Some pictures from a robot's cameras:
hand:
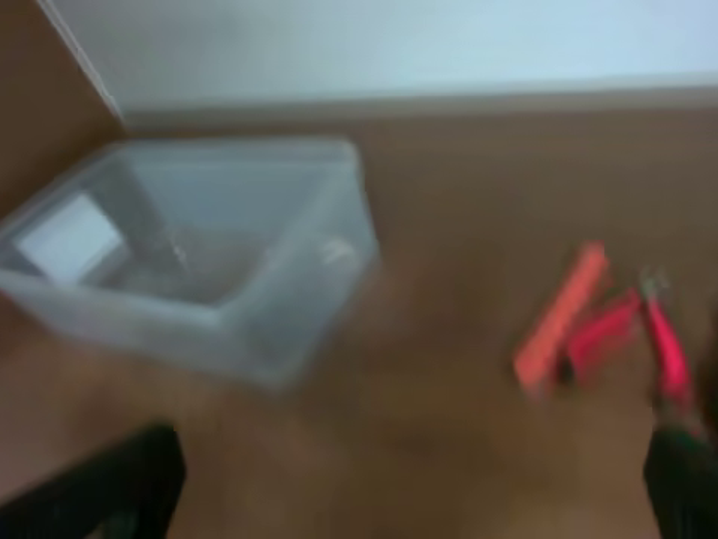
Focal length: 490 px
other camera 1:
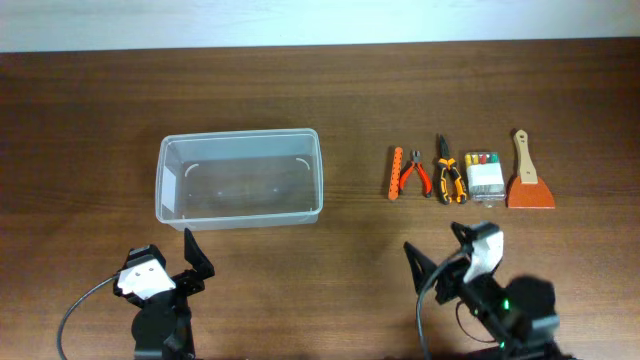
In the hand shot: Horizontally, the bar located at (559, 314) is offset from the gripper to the right.
